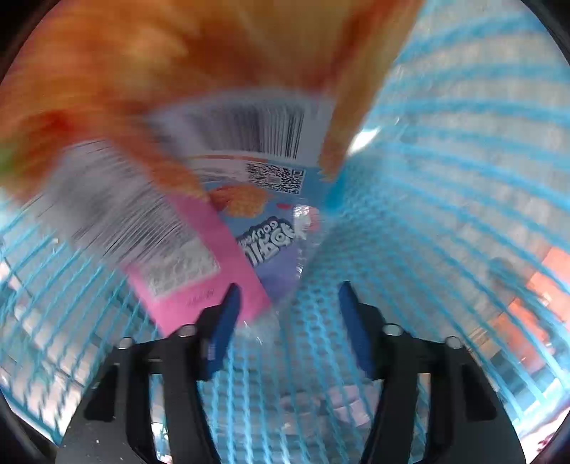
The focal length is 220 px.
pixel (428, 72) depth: 11.7 cm
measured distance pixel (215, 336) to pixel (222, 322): 1.0 cm
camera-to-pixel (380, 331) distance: 7.1 cm
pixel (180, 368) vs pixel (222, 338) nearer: Pixel (180, 368)
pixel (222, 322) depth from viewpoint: 7.9 cm
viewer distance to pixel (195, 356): 6.2 cm
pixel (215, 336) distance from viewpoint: 7.0 cm
